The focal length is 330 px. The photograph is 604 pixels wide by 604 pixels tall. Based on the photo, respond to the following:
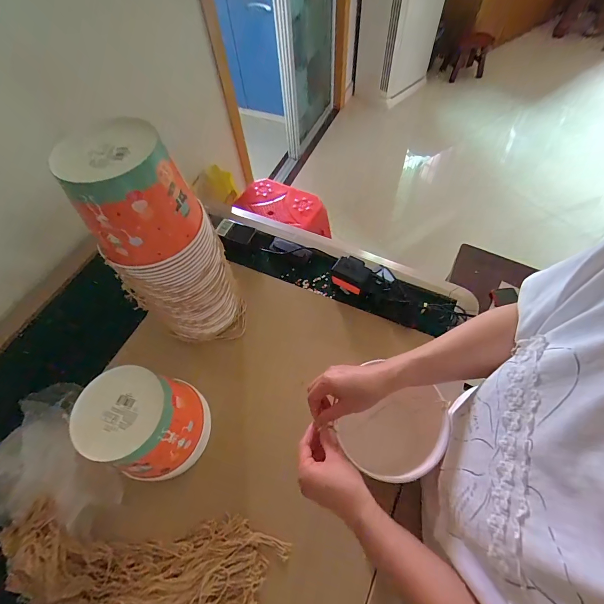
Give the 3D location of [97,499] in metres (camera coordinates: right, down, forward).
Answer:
(-0.323, 0.311, 0.515)

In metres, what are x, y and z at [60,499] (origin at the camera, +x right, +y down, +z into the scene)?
(-0.368, 0.300, 0.498)

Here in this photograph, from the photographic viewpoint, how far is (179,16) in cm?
102.1

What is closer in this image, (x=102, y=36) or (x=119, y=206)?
(x=119, y=206)

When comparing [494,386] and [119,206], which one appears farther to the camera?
[119,206]

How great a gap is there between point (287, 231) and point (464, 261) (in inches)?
27.33

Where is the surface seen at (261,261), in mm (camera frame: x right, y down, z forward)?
(-97, -97, 789)

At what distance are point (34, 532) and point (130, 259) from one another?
0.419 meters

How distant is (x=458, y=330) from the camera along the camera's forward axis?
0.435 m

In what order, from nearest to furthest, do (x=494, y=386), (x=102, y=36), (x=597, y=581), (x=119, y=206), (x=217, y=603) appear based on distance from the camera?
(x=597, y=581), (x=494, y=386), (x=119, y=206), (x=217, y=603), (x=102, y=36)

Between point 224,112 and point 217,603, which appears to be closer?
point 217,603

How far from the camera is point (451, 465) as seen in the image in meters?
0.397

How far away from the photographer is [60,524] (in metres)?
0.486

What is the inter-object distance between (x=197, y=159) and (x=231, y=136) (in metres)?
0.177

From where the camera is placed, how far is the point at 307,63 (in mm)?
2330

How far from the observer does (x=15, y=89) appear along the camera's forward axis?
116.2 centimetres

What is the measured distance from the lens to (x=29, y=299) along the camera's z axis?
0.796 meters

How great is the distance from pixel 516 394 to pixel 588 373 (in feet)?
0.228

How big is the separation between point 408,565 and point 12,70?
1733mm

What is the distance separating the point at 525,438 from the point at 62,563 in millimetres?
623

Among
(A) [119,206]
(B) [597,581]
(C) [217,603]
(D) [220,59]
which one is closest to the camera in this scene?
(B) [597,581]

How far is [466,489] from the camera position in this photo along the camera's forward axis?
347mm

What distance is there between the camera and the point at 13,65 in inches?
44.18
